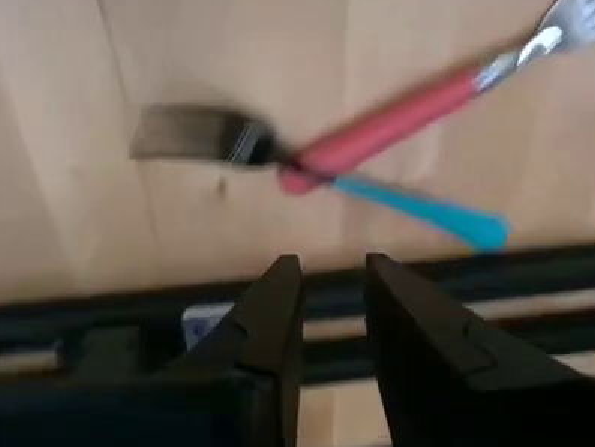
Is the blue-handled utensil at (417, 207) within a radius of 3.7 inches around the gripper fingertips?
no
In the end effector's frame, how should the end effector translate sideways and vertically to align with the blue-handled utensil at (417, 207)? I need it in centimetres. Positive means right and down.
[5.9, 3.5]
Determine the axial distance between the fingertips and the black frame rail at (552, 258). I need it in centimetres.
14.7
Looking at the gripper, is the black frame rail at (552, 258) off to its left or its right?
right
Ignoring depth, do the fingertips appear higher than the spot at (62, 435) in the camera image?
yes
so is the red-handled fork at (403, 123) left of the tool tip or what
no
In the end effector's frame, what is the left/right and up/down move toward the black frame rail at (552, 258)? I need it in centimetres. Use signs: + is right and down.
[14.1, 6.9]
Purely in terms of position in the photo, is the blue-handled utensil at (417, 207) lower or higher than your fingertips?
higher
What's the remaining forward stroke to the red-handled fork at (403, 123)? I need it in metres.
0.121
